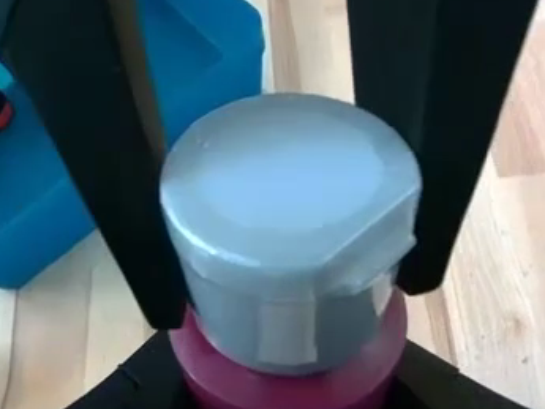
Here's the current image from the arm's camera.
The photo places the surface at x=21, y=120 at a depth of 40 centimetres.
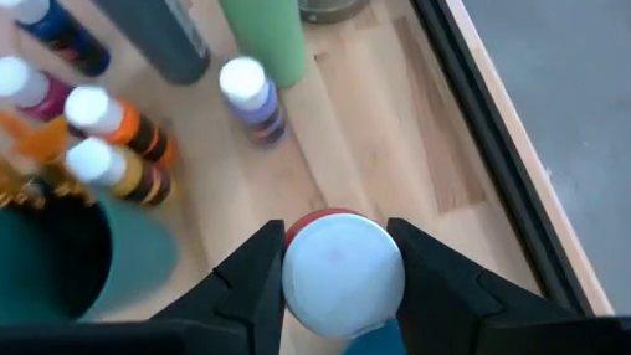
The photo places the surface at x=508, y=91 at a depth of 121 centimetres.
